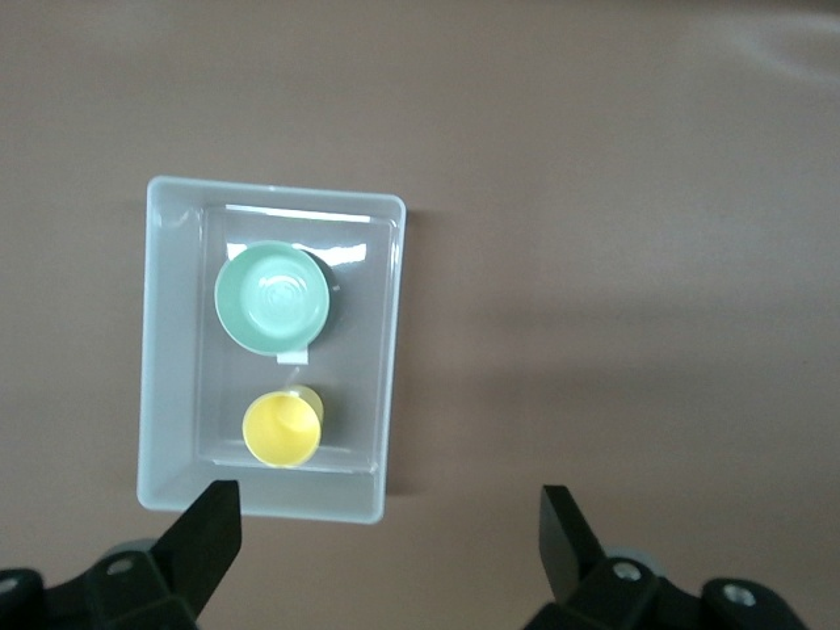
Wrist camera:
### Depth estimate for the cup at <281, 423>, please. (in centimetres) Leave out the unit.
54.6

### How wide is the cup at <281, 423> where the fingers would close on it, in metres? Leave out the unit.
0.082

